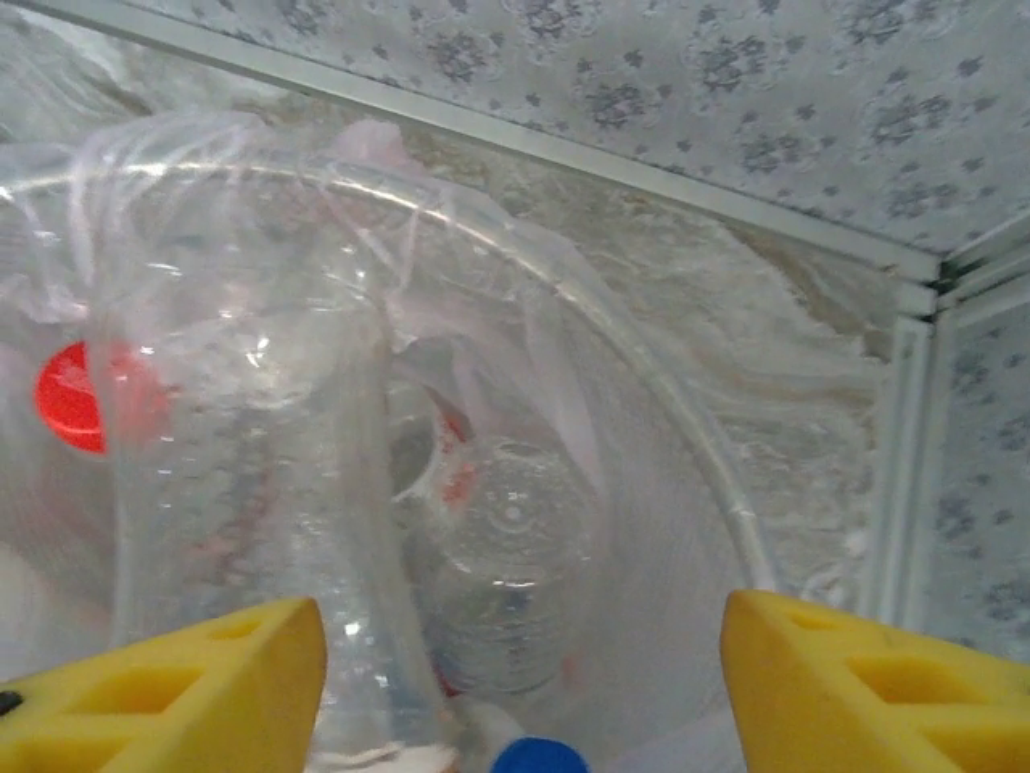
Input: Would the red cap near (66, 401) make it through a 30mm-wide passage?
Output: Yes
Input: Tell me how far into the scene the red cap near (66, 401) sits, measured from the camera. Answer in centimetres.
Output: About 16.2cm
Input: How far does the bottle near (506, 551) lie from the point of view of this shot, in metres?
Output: About 0.200m
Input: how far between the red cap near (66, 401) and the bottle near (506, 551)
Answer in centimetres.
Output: About 13.0cm
